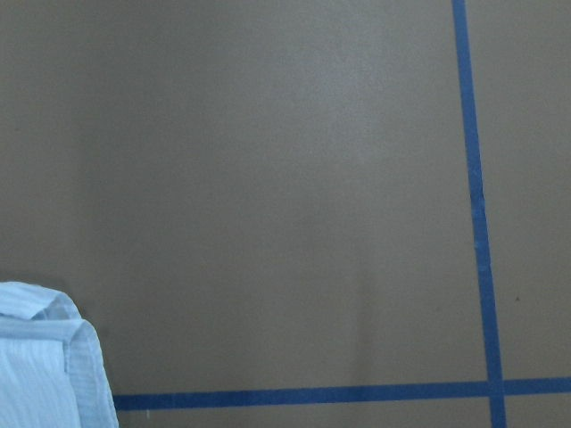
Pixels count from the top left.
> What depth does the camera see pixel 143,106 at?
Pixel 143,106 sits about 29.6 cm away.
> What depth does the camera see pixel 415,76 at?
Pixel 415,76 sits about 30.5 cm away.
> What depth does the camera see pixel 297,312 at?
Pixel 297,312 sits about 27.4 cm away.
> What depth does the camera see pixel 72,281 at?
Pixel 72,281 sits about 27.3 cm away.
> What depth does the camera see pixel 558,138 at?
Pixel 558,138 sits about 29.9 cm away.
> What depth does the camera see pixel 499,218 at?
Pixel 499,218 sits about 28.8 cm away.
